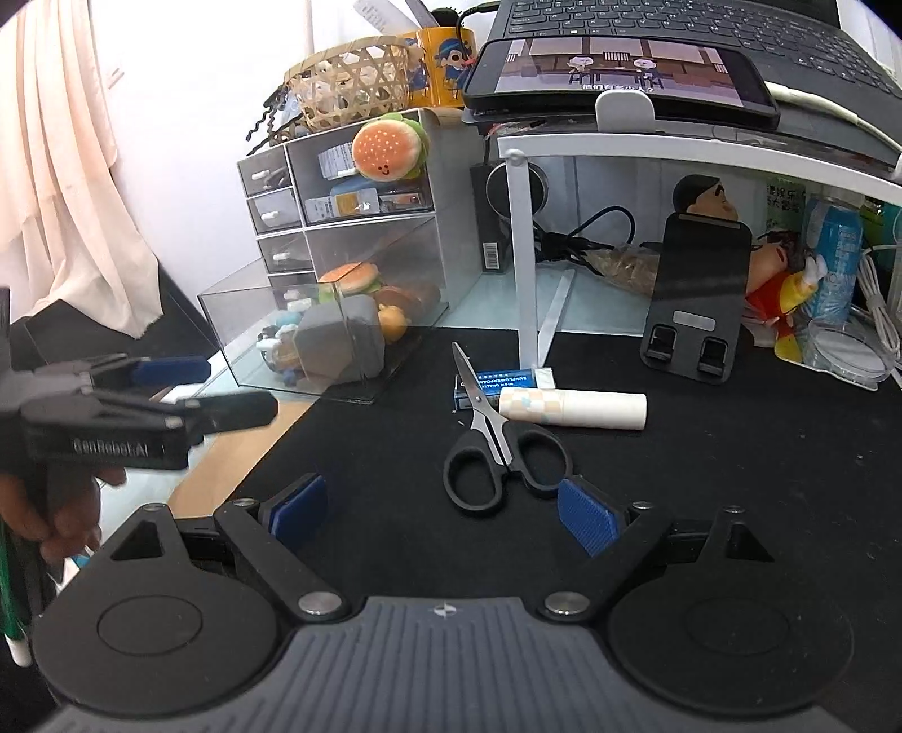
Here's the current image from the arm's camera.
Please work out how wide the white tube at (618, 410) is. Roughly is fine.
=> 0.02 m
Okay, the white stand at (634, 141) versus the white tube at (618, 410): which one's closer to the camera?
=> the white stand
